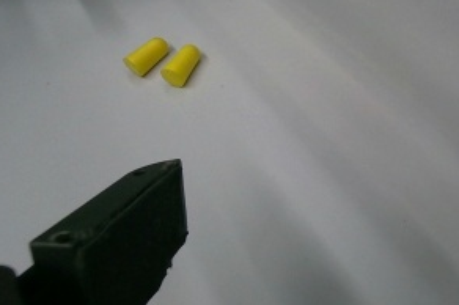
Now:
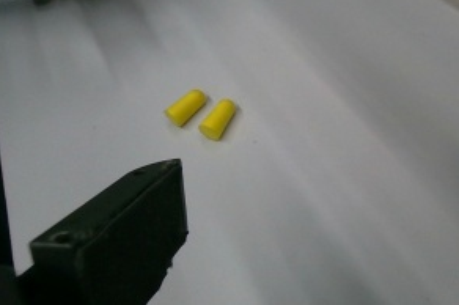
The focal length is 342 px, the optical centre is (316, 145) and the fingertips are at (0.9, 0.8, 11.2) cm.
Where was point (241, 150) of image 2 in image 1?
[207, 96]
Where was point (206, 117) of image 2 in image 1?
[169, 63]
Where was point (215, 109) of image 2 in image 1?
[178, 55]
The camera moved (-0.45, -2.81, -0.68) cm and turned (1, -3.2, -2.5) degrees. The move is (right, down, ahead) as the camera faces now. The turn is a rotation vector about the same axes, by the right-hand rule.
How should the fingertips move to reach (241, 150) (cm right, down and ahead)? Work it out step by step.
Same point in image 1: (207, 96)
Lens distortion: small
Without the rotation = (207, 96) rotated by (-1, 3.2, 2.5) degrees = (230, 99)
Disparity in y = 99 - 150 = -51 px
Pixels from centre = 99 - 145 = -46 px
Depth = (focal length * move down - pixels from centre * move ahead) / disparity = (342 * (-2.81) - (-46) * (-0.68)) / (-51) = (-961.02 - 31.28) / (-51) = -992.3 / (-51) = 19.5 cm
Right of the camera = (x - centre x) * depth / focal length = (241 - 316) * 19.5 / 342 = -4.3 cm
Down from the camera = (y - centre y) * depth / focal length = (150 - 145) * 19.5 / 342 = 0.3 cm
From the fingertips = (right, down, depth) - fingertips = (-4.3, 0.3, 19.5) - (0.9, 0.8, 11.2) = (-5.2, -0.5, 8.3) cm
Would closing now pinch that exact spot? no
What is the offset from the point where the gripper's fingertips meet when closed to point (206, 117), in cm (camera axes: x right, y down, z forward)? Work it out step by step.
Same point in image 1: (169, 63)
Lens distortion: small
Without the rotation = (169, 63) rotated by (-1, 3.2, 2.5) degrees = (195, 65)
Disparity in y = 65 - 117 = -52 px
Pixels from centre = 65 - 145 = -80 px
Depth = (focal length * move down - pixels from centre * move ahead) / disparity = (342 * (-2.81) - (-80) * (-0.68)) / (-52) = (-961.02 - 54.4) / (-52) = -1015.42 / (-52) = 19.5 cm
Right of the camera = (x - centre x) * depth / focal length = (206 - 316) * 19.5 / 342 = -6.3 cm
Down from the camera = (y - centre y) * depth / focal length = (117 - 145) * 19.5 / 342 = -1.6 cm
From the fingertips = (right, down, depth) - fingertips = (-6.3, -1.6, 19.5) - (0.9, 0.8, 11.2) = (-7.2, -2.4, 8.3) cm
Would closing now pinch that exact spot? no
